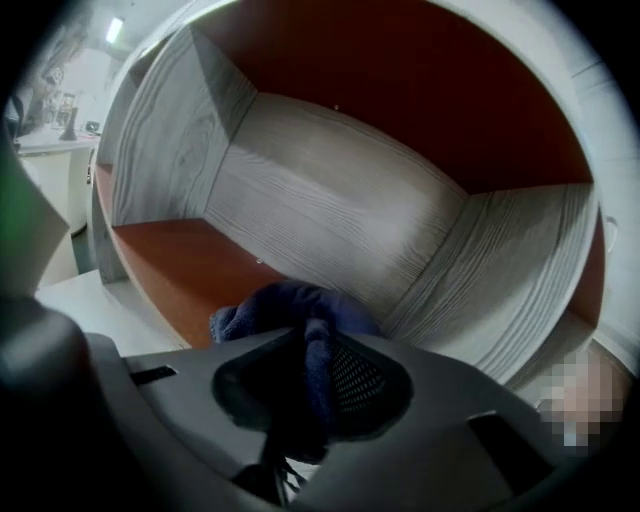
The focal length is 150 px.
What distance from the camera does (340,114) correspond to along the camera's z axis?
0.430ft

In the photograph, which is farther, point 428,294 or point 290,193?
point 290,193

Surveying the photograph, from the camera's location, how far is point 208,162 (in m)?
0.153

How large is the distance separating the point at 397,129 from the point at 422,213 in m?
0.090

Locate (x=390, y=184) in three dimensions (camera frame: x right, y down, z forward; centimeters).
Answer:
(7.4, -7.3, 14.3)

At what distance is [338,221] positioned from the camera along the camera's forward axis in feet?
0.535

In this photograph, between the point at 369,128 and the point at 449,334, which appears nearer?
the point at 449,334

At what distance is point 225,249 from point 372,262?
17.7 centimetres

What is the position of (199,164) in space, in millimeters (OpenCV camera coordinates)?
(-150, -112, 142)

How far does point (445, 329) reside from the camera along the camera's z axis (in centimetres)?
8.8

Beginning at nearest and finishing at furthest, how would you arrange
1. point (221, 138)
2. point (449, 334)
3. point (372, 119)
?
1. point (449, 334)
2. point (372, 119)
3. point (221, 138)

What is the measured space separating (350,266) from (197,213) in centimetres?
22.9

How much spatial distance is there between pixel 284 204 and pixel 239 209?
6.6 cm

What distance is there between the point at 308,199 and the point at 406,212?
10.8 cm

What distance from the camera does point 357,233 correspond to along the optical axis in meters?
0.162

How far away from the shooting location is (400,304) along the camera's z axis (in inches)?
6.43

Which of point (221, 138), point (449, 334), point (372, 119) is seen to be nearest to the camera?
point (449, 334)

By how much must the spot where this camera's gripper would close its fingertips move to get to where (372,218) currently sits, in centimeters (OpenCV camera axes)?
(6.4, -9.1, 4.9)

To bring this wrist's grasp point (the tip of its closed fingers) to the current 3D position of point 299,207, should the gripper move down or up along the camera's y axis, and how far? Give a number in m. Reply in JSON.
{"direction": "up", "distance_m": 0.106}

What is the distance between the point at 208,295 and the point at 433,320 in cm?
18.9

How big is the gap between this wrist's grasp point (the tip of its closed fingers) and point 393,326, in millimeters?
106

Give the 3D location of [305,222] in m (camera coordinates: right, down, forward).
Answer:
(-0.016, -0.036, 0.170)

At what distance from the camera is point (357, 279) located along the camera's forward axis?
175 mm

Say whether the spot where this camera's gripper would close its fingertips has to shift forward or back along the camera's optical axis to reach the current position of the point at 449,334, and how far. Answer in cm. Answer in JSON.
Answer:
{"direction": "back", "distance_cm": 2.5}

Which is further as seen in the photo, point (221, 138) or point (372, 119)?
point (221, 138)

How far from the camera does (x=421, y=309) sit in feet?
0.413

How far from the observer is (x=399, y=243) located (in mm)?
155
